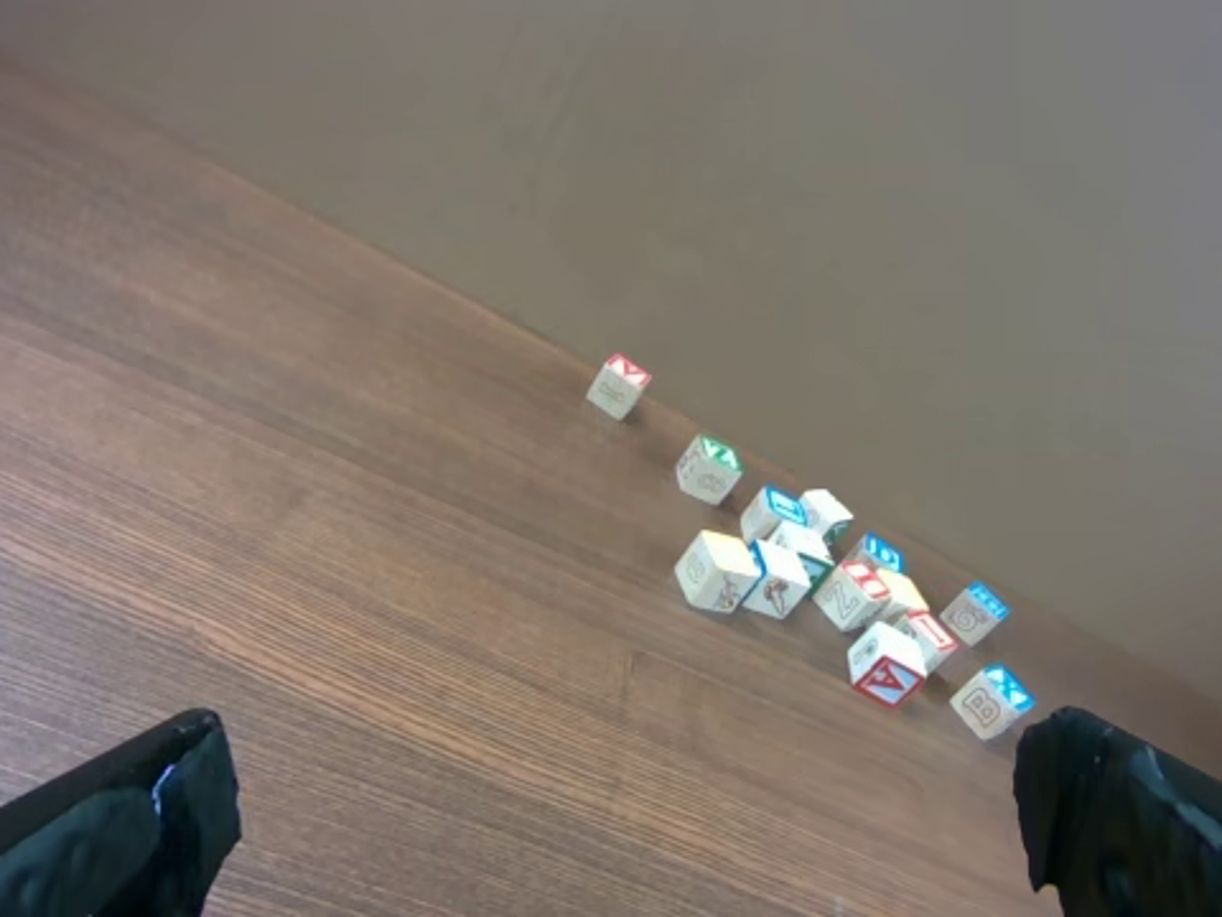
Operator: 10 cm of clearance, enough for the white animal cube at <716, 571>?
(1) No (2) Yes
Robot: (2) Yes
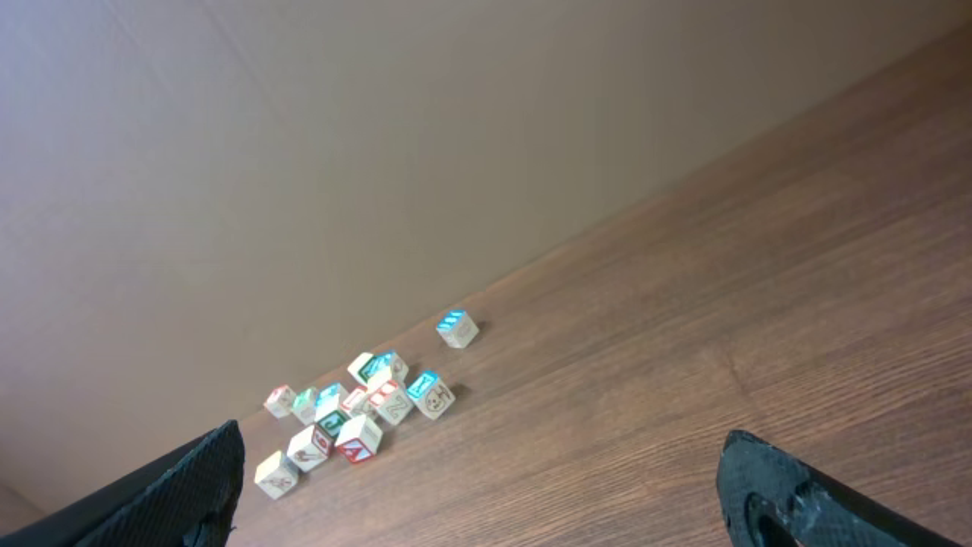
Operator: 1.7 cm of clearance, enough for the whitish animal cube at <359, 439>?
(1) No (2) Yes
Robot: (1) No
